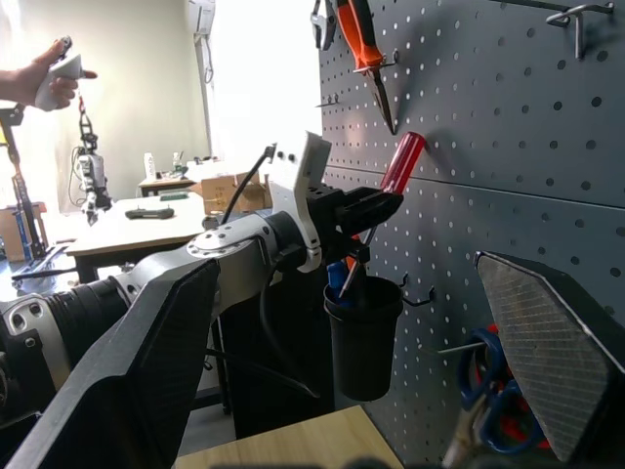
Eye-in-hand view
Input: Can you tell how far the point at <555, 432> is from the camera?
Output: The point at <555, 432> lies at roughly 7.3 cm from the camera.
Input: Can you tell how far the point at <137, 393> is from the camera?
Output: The point at <137, 393> lies at roughly 6.2 cm from the camera.
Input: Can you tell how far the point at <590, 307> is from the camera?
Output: The point at <590, 307> lies at roughly 7.1 cm from the camera.
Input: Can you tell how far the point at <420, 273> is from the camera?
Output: The point at <420, 273> lies at roughly 40.4 cm from the camera.
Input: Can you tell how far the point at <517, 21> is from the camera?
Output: The point at <517, 21> lies at roughly 25.2 cm from the camera.
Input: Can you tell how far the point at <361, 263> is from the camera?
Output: The point at <361, 263> lies at roughly 37.8 cm from the camera.
